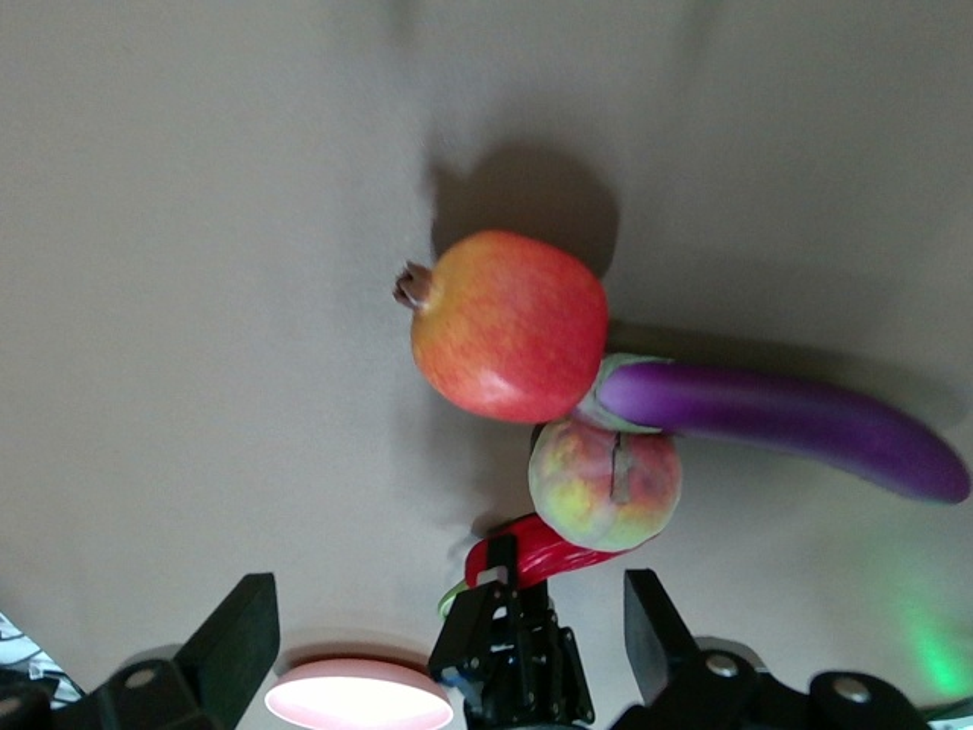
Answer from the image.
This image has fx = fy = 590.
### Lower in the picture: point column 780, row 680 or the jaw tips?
point column 780, row 680

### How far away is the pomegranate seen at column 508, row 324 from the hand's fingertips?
8.3 centimeters

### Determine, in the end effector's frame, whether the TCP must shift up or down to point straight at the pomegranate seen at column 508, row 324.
up

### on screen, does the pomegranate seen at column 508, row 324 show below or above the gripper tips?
above

